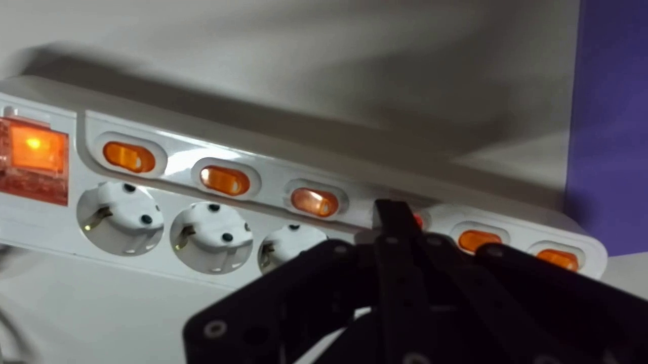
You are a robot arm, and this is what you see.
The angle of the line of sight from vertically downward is 23 degrees.
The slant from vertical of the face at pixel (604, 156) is 89 degrees.
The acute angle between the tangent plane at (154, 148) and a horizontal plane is 2 degrees.
